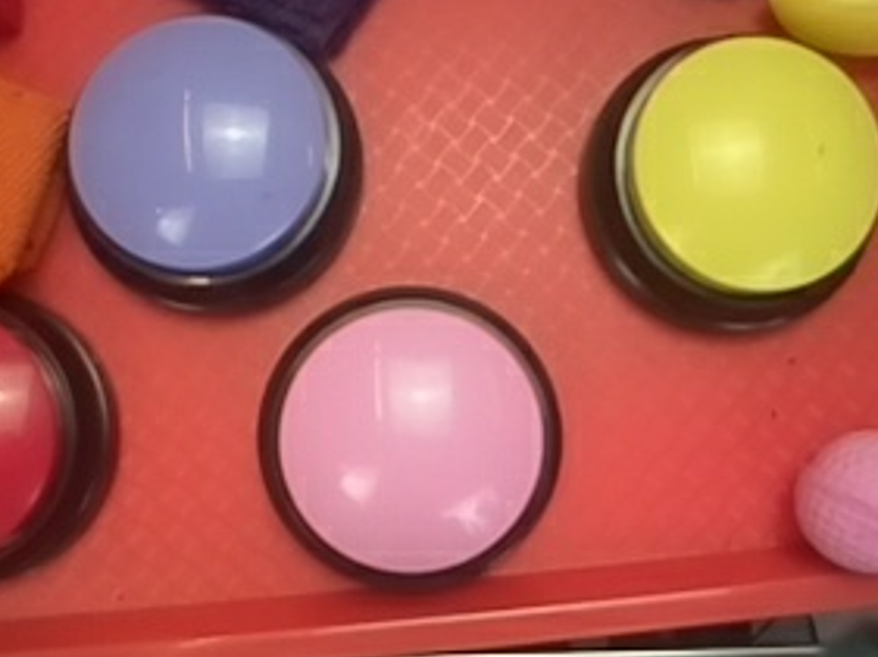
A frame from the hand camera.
Which side of centre, right or left, is the only one the round lavender push button seen at <204, 151> is absent from?

Right.

Is a right pan the correct fix for the round lavender push button seen at <204, 151> being off-centre?

No.

